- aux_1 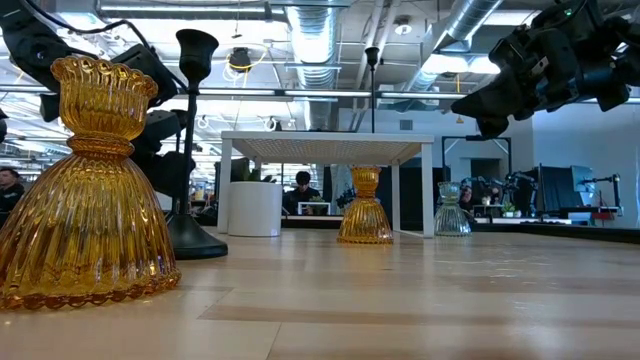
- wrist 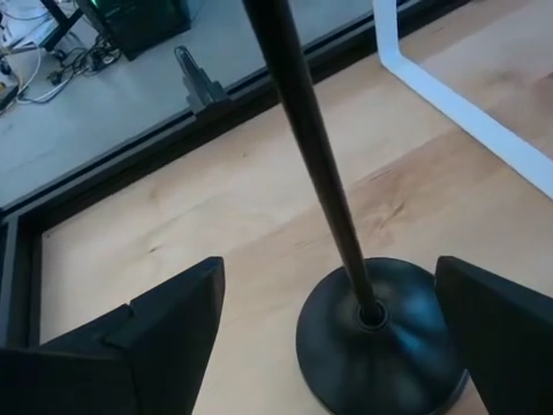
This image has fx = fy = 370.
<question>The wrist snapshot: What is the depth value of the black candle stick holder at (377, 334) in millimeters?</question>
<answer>It's roughly 139 mm from the lens.</answer>
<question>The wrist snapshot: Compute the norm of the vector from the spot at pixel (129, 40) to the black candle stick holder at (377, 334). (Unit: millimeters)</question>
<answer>Roughly 2589 mm.</answer>
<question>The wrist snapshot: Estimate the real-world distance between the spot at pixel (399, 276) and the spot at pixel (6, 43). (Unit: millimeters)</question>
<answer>Close to 3496 mm.</answer>
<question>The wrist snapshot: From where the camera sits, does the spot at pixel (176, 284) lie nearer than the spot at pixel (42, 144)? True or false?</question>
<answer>true</answer>
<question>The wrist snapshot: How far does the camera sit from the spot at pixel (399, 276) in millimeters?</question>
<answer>The depth is 156 mm.</answer>
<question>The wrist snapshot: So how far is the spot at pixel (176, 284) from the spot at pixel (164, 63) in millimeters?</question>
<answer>Estimated: 2353 mm.</answer>
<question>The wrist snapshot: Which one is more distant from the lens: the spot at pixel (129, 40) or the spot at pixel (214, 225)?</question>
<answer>The spot at pixel (129, 40), it's more distant.</answer>
